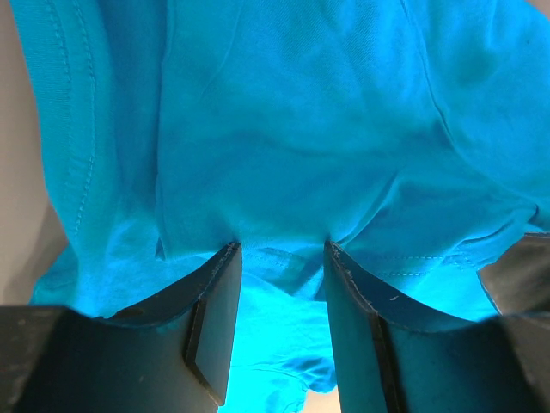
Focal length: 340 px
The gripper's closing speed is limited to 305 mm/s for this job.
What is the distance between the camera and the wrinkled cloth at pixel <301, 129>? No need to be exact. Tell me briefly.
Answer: Roughly 16 cm from the viewpoint.
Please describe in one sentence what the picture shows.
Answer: Two dark gripper fingers are positioned over a crumpled bright blue fabric item lying on a pale surface.
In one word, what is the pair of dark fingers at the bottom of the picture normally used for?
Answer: Gripping
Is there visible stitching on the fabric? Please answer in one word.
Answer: Yes
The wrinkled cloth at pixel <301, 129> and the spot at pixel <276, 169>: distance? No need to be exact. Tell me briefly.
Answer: Approximately 2 cm.
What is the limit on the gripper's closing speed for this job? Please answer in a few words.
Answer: 305 mm/s
